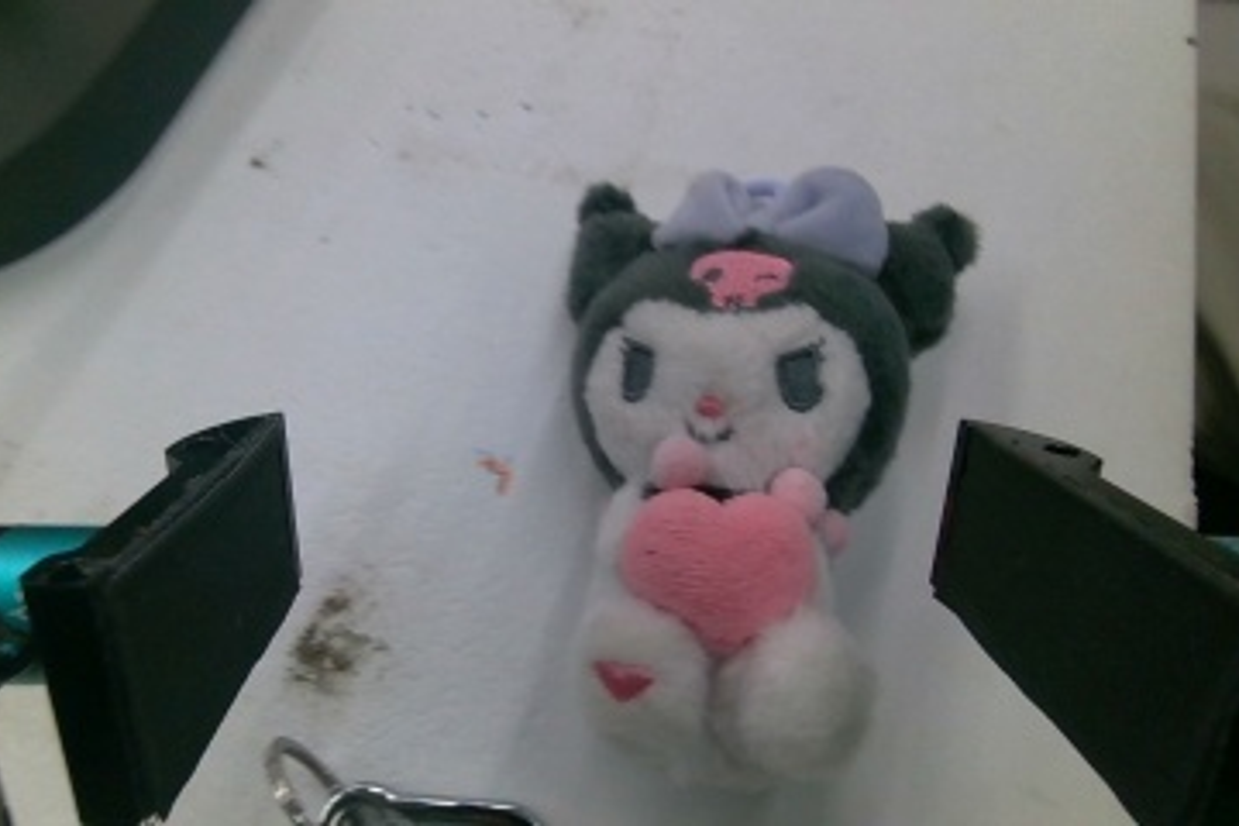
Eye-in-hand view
> What does the pink fabric heart at (714,555) measure across? Roughly is fine.
3 centimeters
> Please report the distance between the lens and the pink fabric heart at (714,555). Roughly is fine.
11 centimeters
